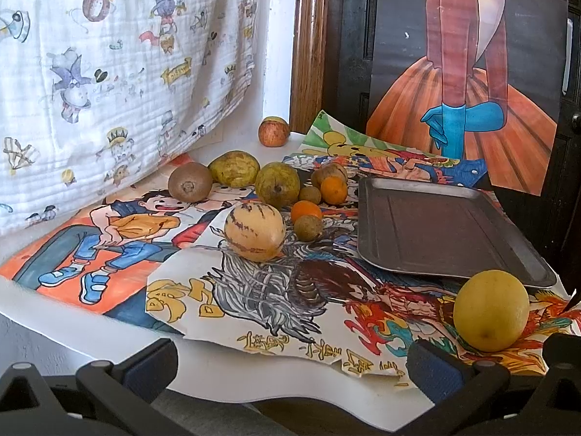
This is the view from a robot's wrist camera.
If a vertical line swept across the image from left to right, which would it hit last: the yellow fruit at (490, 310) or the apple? the yellow fruit
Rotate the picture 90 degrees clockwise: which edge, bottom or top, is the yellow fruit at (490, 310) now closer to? bottom
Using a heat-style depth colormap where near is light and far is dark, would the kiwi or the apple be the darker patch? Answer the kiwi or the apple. the apple
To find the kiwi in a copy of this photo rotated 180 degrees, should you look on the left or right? right
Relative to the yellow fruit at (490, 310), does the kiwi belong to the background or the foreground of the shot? the background
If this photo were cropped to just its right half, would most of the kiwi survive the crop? no
